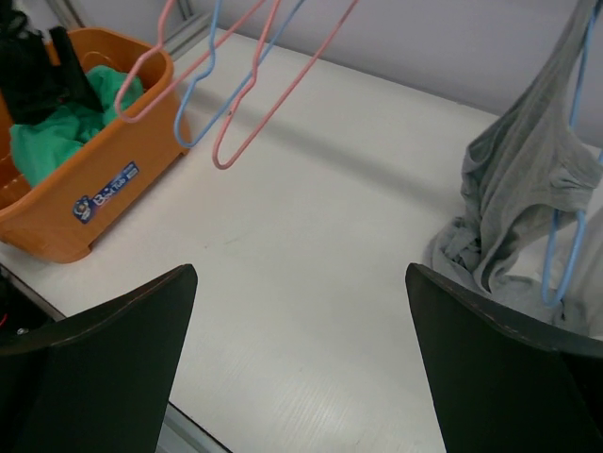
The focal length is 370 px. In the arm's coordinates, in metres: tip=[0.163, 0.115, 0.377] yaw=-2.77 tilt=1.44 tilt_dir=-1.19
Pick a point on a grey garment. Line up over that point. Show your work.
Grey garment: at (534, 146)
Spot straight below the gripper: (323, 401)
Offset right in the image ≈ 0.208 m
Offset up in the image ≈ 0.182 m
Image right, in the arm's axes = (cos(yaw), sin(yaw)) = (cos(-2.77), sin(-2.77)) = (-0.932, -0.363)
Image up, in the arm's axes = (-sin(yaw), cos(yaw)) = (0.363, -0.932)
Move = offset right × image right + offset up × image up = 0.208 × (-0.932, -0.363) + 0.182 × (0.363, -0.932) = (-0.128, -0.245) m
Goal = tip + move = (0.163, 0.115) + (-0.128, -0.245) = (0.035, -0.130) m
Distance to move = √((-0.128)² + (-0.245)²) = 0.276 m
Already lined up (within 0.02 m)? 0.276 ≥ 0.02, so no
